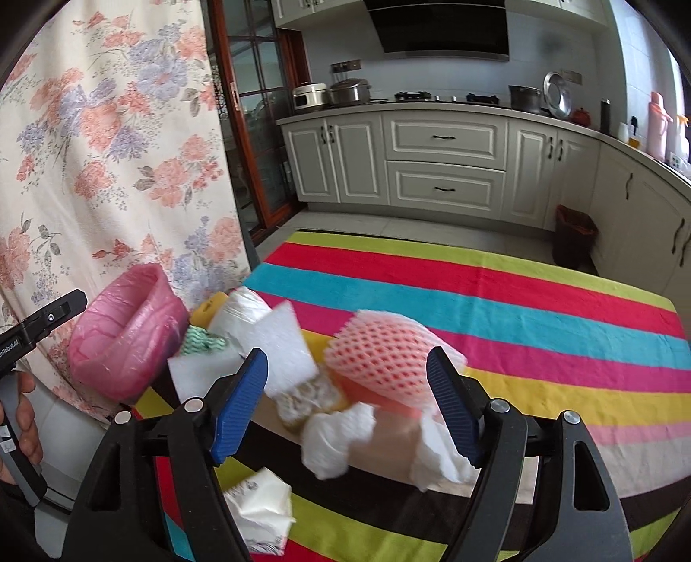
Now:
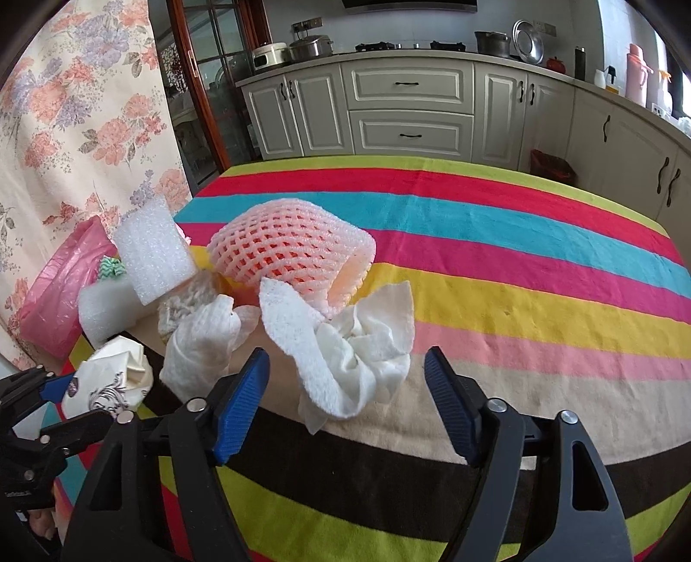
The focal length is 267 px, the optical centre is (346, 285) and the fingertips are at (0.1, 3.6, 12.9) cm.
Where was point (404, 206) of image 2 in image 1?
[472, 309]
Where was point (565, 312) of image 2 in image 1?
[581, 400]
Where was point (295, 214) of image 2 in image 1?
[411, 337]
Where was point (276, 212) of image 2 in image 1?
[394, 333]
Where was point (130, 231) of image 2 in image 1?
[258, 333]
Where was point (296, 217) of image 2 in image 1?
[413, 341]
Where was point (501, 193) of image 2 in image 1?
[544, 293]
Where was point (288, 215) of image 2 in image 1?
[406, 338]
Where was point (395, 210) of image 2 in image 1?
[465, 313]
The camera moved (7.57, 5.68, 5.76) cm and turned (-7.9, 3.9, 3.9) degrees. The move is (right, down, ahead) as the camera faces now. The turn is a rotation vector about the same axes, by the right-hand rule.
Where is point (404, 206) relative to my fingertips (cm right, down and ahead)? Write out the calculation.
Same point in image 1: (472, 309)
Lens distortion: too large to triangulate
Depth by eye ≈ 25.8 cm
Right of the camera ≈ 5.8 cm
Down from the camera ≈ -8.0 cm
Offset = (right, down, depth) − fingertips = (5.8, -8.0, 25.8) − (0.1, 3.6, 12.9) = (5.7, -11.6, 12.9) cm
Would the fingertips close on that exact spot? no
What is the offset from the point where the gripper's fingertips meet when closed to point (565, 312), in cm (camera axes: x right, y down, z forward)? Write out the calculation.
Same point in image 1: (581, 400)
Lens distortion: too large to triangulate
Depth by eye ≈ 15.0 cm
Right of the camera ≈ 16.5 cm
Down from the camera ≈ 2.0 cm
Offset = (right, down, depth) − fingertips = (16.5, 2.0, 15.0) − (0.1, 3.6, 12.9) = (16.4, -1.6, 2.1) cm
Would the fingertips close on that exact spot? no
